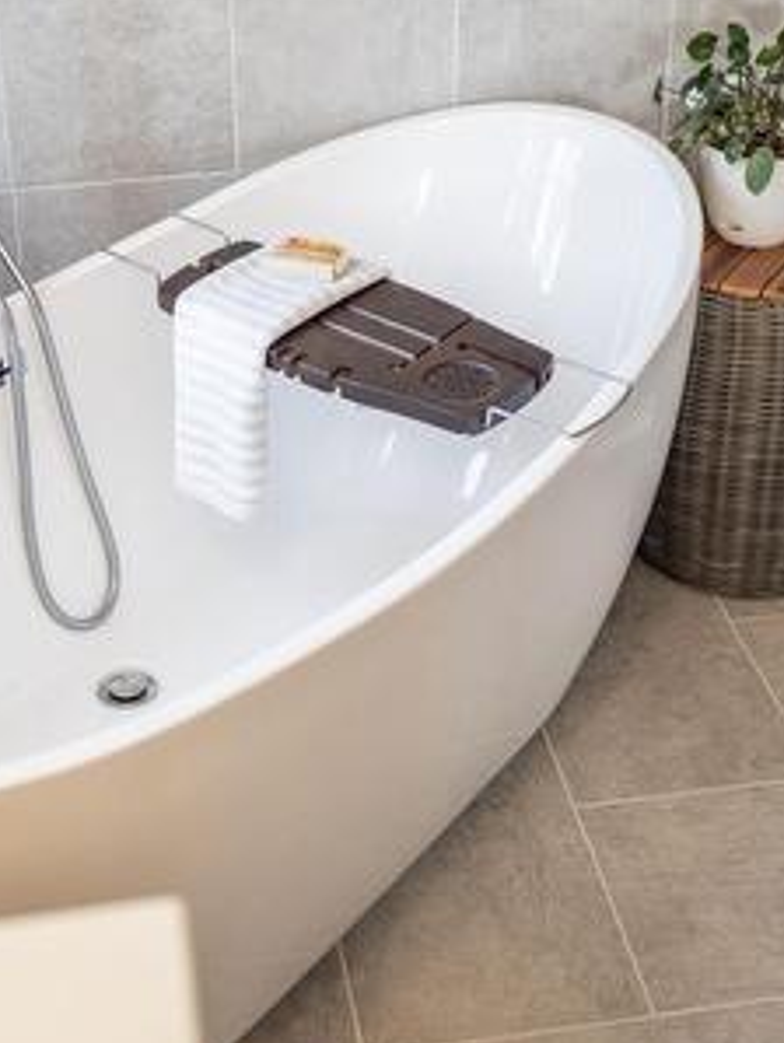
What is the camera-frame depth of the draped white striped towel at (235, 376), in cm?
227.9
